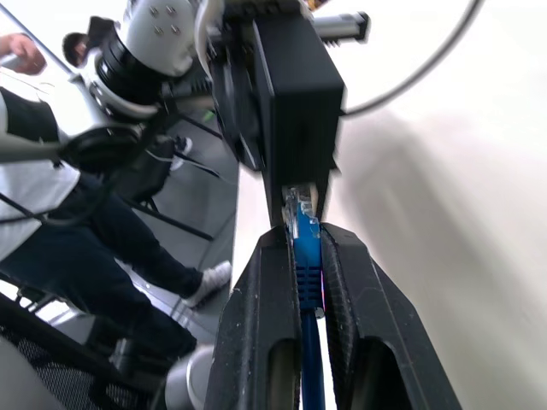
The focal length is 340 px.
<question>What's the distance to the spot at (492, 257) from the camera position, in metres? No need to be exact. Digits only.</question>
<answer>0.17</answer>
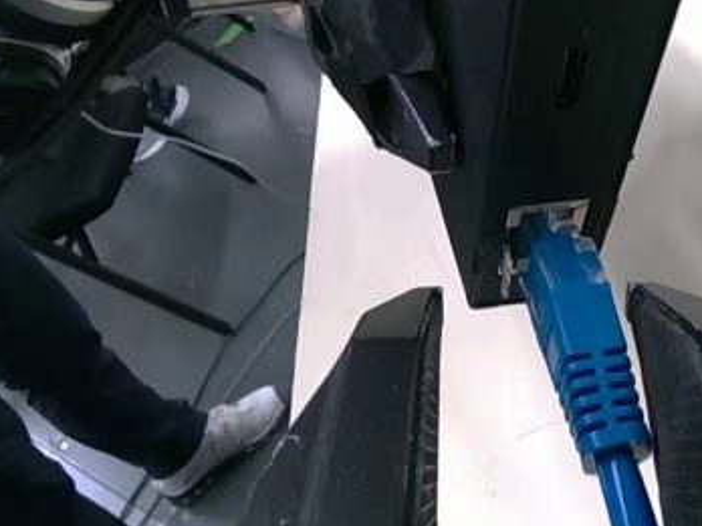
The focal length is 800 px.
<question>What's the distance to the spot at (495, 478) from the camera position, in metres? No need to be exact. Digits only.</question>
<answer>0.21</answer>
